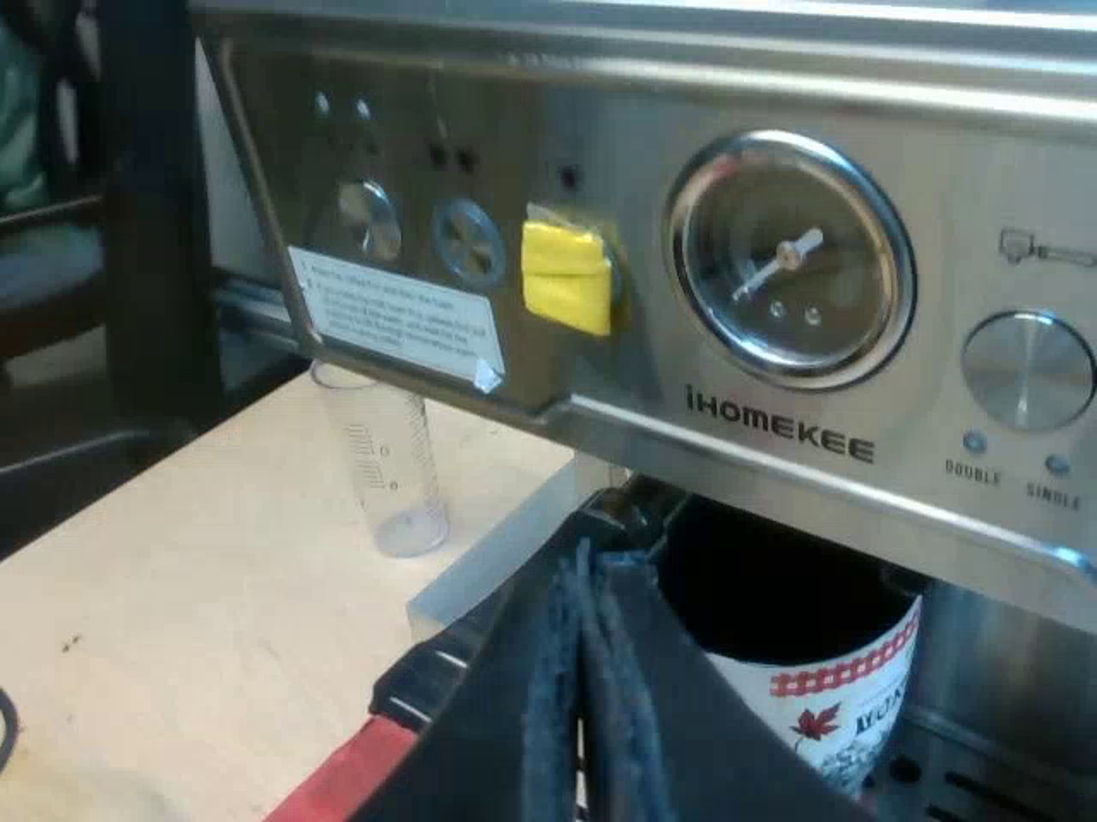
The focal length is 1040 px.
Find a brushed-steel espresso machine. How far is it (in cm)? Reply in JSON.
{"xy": [619, 139], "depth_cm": 17.6}
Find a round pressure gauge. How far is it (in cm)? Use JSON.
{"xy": [787, 256], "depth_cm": 16.7}
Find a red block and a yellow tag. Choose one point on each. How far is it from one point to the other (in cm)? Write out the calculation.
Red block: pixel (336, 781), depth ≈ 21.5 cm
Yellow tag: pixel (564, 274), depth ≈ 19.5 cm
Gap across the image ≈ 11.1 cm
Depth gap = 21.5 - 19.5 = 2.0 cm
Total distance = √(gap across the image² + depth gap²) = √(11.1² + 2.0²) = 11.3 cm
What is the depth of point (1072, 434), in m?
0.155
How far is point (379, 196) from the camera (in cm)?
22.0
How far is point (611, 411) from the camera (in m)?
0.211
